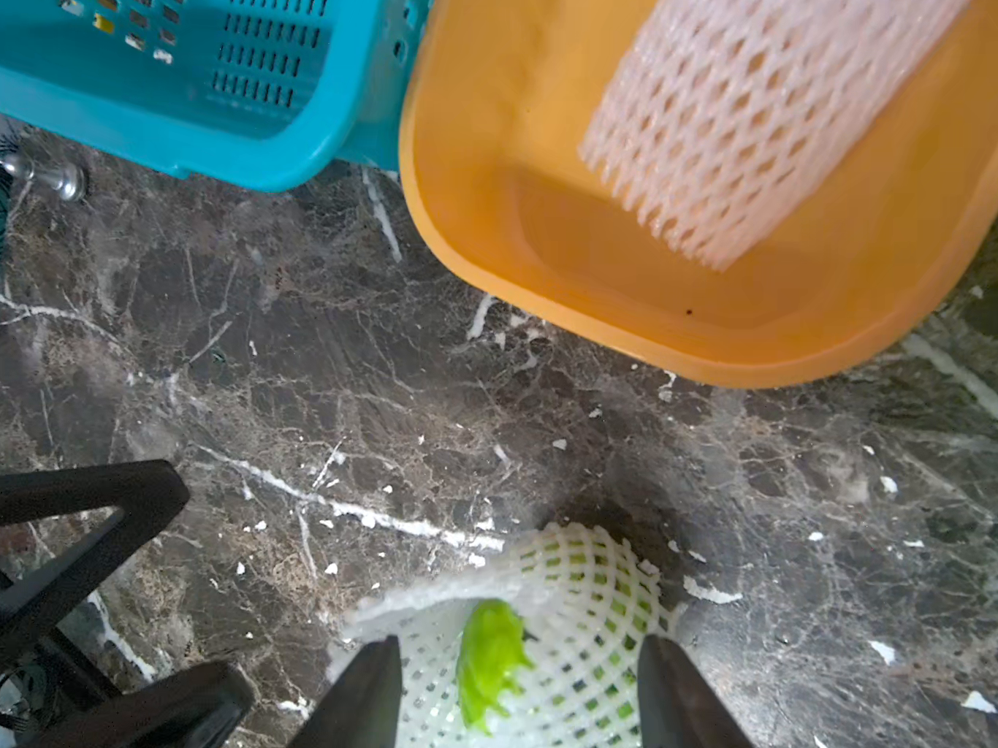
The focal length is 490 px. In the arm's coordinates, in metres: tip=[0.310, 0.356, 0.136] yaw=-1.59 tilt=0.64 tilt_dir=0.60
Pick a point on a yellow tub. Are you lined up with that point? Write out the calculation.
Yellow tub: at (541, 8)
Going straight down, the gripper lands at: (607, 558)
Offset right in the image ~ -0.028 m
Offset up in the image ~ 0.196 m
Image right, in the arm's axes = (cos(yaw), sin(yaw)) = (cos(-1.59), sin(-1.59)) = (-0.019, -1.000)
Image up, in the arm's axes = (-sin(yaw), cos(yaw)) = (1.000, -0.019)
Move = offset right * image right + offset up * image up = -0.028 * (-0.019, -1.000) + 0.196 * (1.000, -0.019) = (0.197, 0.024) m
Goal = tip + move = (0.310, 0.356) + (0.197, 0.024) = (0.507, 0.380) m
Length of the move = sqrt(0.197**2 + 0.024**2) = 0.198 m
Lined up (within 0.02 m)? 0.198 >= 0.02, so no
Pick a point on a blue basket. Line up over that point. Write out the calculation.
Blue basket: at (220, 57)
Going straight down, the gripper lands at: (607, 558)
Offset right in the image ~ -0.232 m
Offset up in the image ~ 0.239 m
Image right, in the arm's axes = (cos(yaw), sin(yaw)) = (cos(-1.59), sin(-1.59)) = (-0.019, -1.000)
Image up, in the arm's axes = (-sin(yaw), cos(yaw)) = (1.000, -0.019)
Move = offset right * image right + offset up * image up = -0.232 * (-0.019, -1.000) + 0.239 * (1.000, -0.019) = (0.243, 0.227) m
Goal = tip + move = (0.310, 0.356) + (0.243, 0.227) = (0.553, 0.583) m
Length of the move = sqrt(0.243**2 + 0.227**2) = 0.333 m
Lined up before moving (within 0.02 m)? 0.333 >= 0.02, so no
